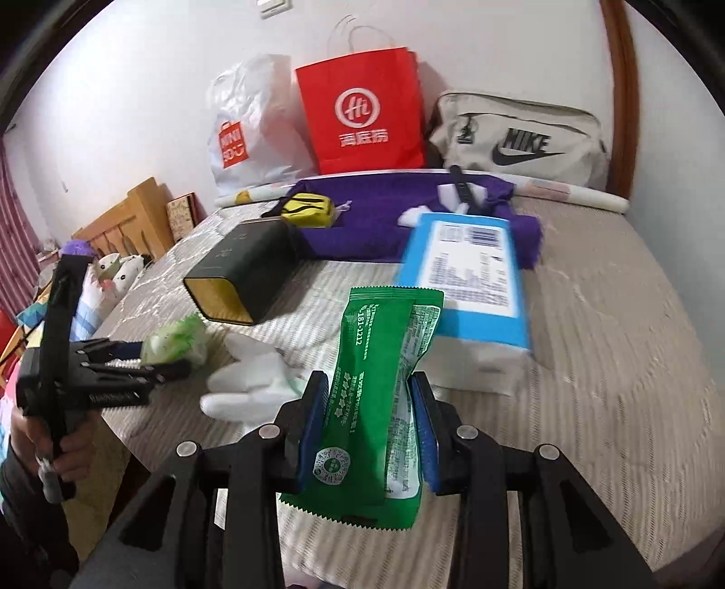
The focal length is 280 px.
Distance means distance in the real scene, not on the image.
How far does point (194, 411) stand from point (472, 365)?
0.227 m

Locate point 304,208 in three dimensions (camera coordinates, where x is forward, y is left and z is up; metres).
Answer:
(0.366, 0.088, 0.139)

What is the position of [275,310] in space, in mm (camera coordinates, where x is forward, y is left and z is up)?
(279, 96, -3)

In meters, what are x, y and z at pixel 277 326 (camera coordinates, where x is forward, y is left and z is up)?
(0.261, 0.088, -0.018)

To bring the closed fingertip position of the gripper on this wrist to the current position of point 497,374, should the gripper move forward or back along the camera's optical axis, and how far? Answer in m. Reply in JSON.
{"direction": "forward", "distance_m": 0.029}

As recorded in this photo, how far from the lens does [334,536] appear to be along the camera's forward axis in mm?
124

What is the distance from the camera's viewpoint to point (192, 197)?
2.579ft

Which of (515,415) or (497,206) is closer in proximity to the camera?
(515,415)

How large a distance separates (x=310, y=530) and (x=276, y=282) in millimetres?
241

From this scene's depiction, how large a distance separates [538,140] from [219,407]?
1.876 ft

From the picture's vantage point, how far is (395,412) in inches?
3.97

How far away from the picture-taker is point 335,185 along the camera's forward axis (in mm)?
464

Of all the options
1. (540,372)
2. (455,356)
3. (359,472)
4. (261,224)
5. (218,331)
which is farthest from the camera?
(261,224)

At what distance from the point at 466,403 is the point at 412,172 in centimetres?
38.6

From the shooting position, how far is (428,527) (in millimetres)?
122

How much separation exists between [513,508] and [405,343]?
0.402 ft

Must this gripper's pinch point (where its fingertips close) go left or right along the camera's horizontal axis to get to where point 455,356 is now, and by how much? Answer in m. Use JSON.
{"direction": "right", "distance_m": 0.051}

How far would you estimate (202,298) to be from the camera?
0.843 feet

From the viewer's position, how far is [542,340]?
0.201m

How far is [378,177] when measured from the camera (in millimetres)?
443

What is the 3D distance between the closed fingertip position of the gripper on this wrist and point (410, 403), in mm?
29

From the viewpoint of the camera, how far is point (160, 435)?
7.12 inches

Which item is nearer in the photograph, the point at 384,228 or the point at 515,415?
the point at 515,415

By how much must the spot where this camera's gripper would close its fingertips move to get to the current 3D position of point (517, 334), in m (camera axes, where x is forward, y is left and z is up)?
(0.013, -0.084, 0.022)

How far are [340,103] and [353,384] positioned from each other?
0.538m

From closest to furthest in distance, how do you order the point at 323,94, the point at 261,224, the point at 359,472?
the point at 359,472, the point at 261,224, the point at 323,94

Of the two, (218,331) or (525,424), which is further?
(218,331)
